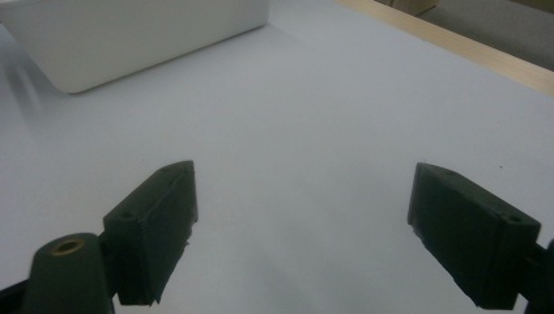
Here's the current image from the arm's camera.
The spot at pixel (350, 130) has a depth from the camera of 25.5 cm.
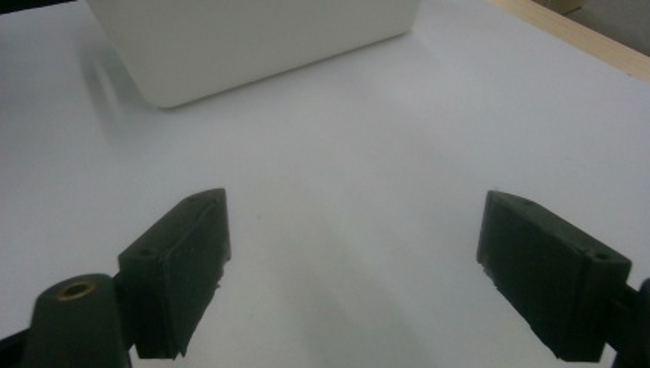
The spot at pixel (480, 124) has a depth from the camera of 25.9 cm.
